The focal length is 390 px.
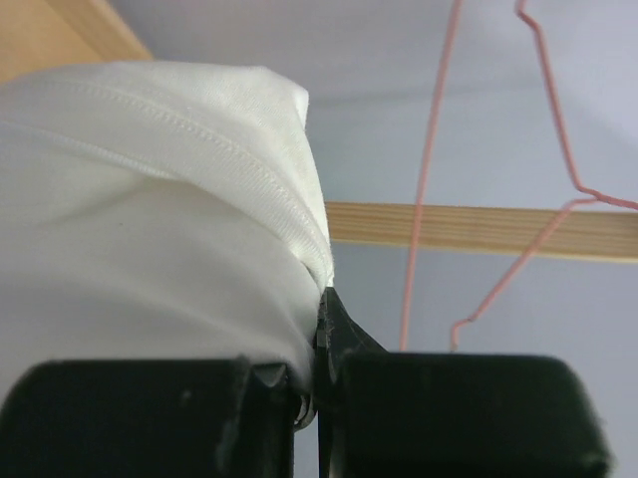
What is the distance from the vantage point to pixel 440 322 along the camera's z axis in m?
0.842

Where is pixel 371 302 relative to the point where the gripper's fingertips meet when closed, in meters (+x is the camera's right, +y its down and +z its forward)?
(0.122, 0.122, 0.752)

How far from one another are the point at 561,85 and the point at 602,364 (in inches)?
22.22

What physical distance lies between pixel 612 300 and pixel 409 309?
0.393 meters

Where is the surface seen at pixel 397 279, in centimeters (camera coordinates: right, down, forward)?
(17.7, 8.8, 89.9)

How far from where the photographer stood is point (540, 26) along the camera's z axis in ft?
1.231

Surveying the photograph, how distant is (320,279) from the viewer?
0.134 metres

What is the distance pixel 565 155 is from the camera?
22.24 inches

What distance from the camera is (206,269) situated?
10.3 centimetres

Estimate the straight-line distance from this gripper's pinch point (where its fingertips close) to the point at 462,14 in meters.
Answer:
0.359

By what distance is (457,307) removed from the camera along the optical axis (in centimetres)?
84.1

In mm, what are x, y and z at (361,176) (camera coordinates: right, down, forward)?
(78, -121, 733)

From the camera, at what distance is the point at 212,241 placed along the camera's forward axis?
0.356ft

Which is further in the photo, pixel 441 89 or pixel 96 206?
pixel 441 89

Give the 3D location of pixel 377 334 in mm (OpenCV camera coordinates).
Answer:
(128, 208, 874)

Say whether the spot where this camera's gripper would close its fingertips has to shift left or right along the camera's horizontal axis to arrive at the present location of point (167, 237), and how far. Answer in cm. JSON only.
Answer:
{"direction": "left", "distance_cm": 3.8}

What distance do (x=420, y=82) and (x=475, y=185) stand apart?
284 mm

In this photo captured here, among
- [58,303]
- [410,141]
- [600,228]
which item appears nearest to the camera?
[58,303]

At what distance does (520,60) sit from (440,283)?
53.7 centimetres

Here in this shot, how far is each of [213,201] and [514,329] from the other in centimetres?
82.3

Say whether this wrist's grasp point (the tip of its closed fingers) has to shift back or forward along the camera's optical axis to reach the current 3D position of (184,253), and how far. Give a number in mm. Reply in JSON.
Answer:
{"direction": "back", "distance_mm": 44}

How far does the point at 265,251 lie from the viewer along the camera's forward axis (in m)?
0.114

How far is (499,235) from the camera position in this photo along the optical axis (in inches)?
15.29

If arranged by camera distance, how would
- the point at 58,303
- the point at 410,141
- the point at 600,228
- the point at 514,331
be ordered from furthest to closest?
the point at 514,331 → the point at 410,141 → the point at 600,228 → the point at 58,303

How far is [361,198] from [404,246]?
16.35 inches

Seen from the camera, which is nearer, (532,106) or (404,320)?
(532,106)
